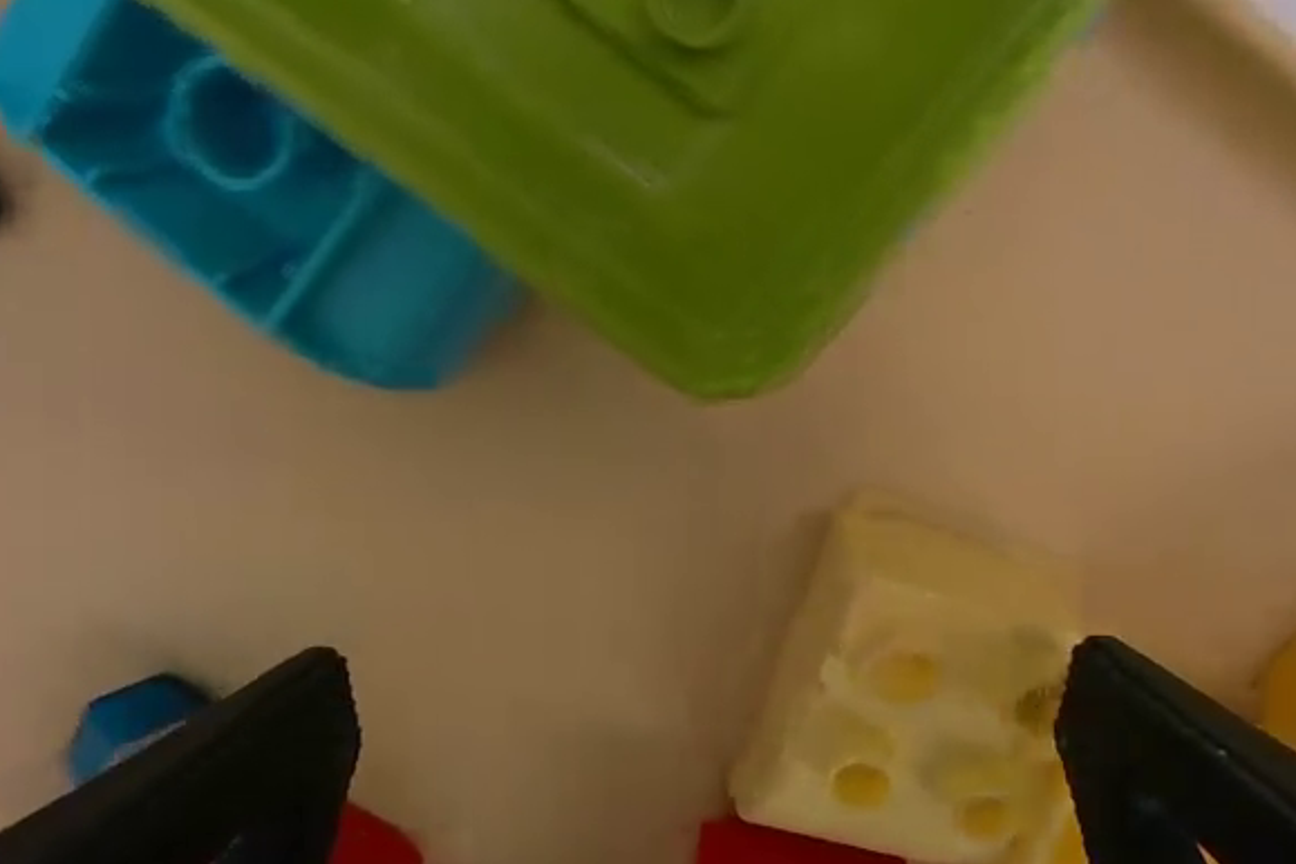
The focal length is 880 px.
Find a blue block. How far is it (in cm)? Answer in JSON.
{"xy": [296, 231], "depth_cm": 9.6}
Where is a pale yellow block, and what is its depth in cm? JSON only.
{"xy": [903, 735], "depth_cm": 11.1}
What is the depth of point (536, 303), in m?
0.117
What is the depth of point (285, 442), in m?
0.127
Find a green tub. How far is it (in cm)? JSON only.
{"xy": [683, 66], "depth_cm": 8.4}
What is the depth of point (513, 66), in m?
0.086
